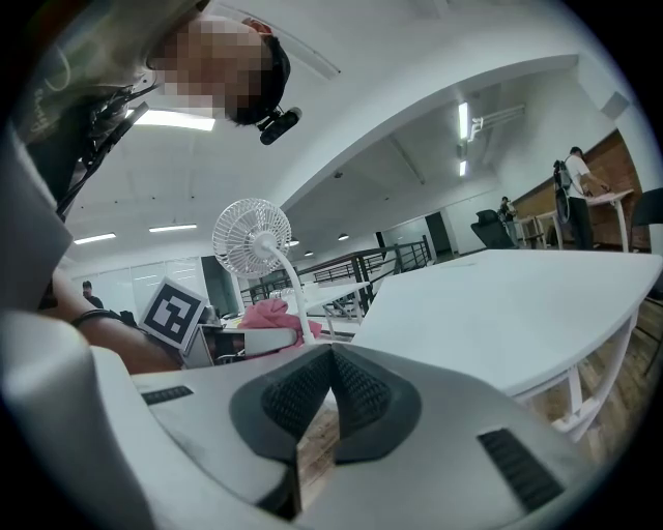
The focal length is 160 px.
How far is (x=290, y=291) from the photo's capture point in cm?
95.4

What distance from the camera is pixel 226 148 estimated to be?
2.19 meters

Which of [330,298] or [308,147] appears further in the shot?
[308,147]

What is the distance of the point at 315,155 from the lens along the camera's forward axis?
5.962ft

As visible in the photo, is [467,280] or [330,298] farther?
[330,298]

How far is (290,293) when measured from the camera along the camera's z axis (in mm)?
949

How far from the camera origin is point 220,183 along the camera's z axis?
3.01 metres

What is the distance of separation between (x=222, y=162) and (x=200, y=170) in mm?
542

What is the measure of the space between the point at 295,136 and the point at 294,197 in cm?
99.1

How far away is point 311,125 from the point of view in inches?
69.95

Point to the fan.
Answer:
(253, 237)

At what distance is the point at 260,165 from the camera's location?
108.01 inches

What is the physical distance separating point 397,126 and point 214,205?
4655mm

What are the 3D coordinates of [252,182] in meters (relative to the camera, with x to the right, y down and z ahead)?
(-1.788, -1.832, 3.132)

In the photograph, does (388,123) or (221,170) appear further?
(221,170)

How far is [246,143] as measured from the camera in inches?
88.04

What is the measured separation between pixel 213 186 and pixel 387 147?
427.2 centimetres

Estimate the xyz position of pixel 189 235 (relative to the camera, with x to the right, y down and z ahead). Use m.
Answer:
(-4.282, -0.817, 3.736)
